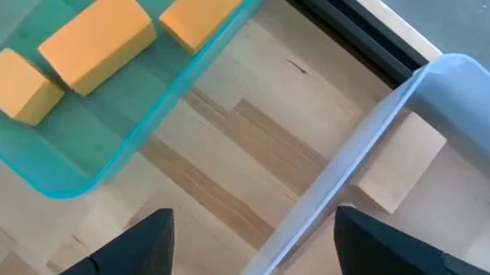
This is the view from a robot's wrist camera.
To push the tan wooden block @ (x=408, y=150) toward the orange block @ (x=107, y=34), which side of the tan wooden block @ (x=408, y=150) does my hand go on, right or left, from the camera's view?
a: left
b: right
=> b
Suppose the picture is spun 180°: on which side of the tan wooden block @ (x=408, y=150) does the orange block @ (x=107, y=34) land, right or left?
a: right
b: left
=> a
